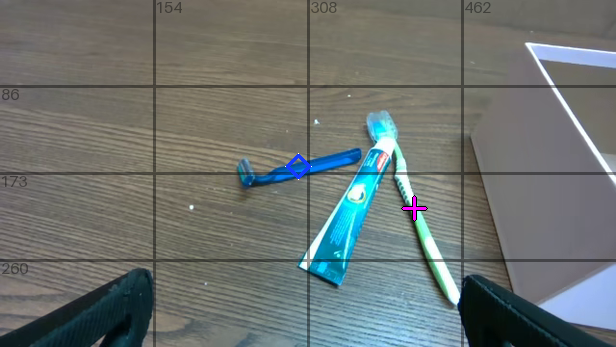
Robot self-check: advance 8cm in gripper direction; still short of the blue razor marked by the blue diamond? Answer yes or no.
Yes.
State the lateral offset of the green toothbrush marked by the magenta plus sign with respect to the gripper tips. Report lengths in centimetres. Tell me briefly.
That's 8.8cm right.
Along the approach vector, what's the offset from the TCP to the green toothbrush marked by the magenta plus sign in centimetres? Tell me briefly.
15.2cm in the pointing direction.
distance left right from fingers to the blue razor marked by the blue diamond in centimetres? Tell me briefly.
That's 0.9cm left.
